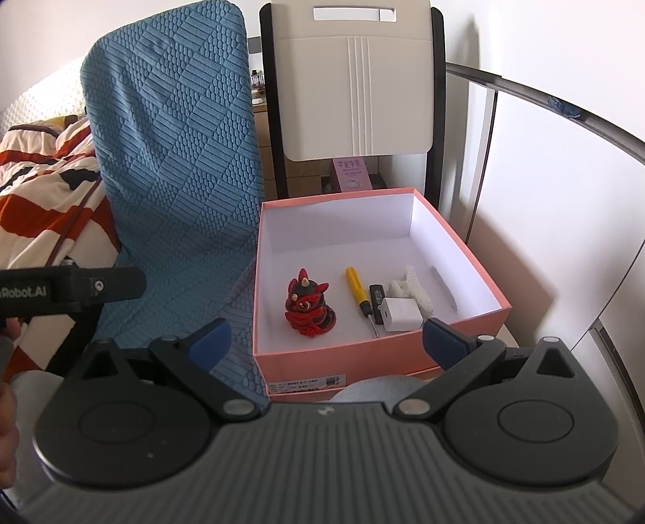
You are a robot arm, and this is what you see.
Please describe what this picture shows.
A gripper is positioned before an open pink box holding a red figurine, a yellow-handled screwdriver and a few other small items, with a blue quilted cover and a folding chair behind it.
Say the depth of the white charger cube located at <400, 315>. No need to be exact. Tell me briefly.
The camera sees the white charger cube located at <400, 315> at a depth of 0.41 m.
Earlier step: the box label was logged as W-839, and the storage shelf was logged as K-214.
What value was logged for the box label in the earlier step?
W-839
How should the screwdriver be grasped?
It should be grasped by its yellow handle, keeping clear of the metal tip.
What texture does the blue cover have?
It has a quilted texture of raised, short parallel lines arranged in differing directions.
